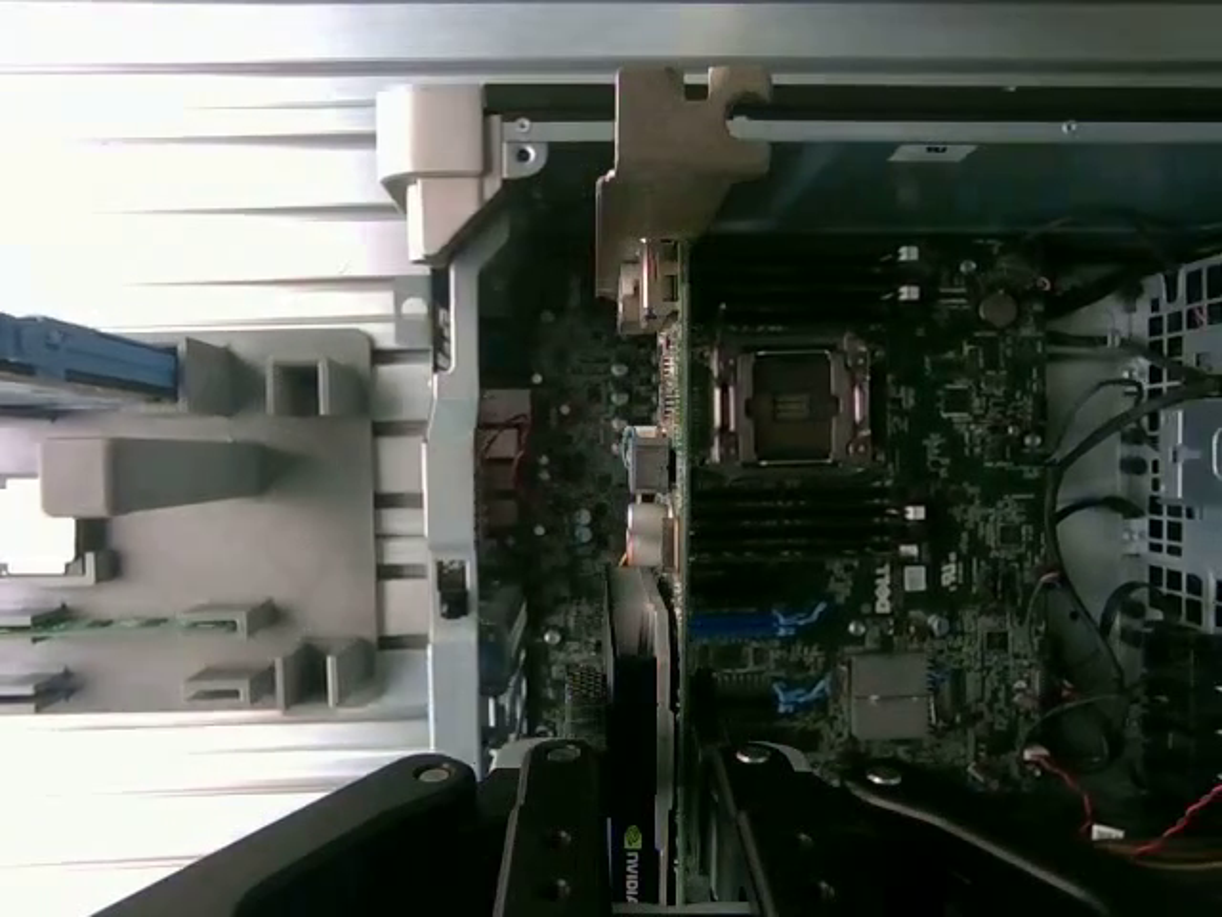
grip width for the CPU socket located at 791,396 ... 8 centimetres
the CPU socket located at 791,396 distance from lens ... 40 centimetres
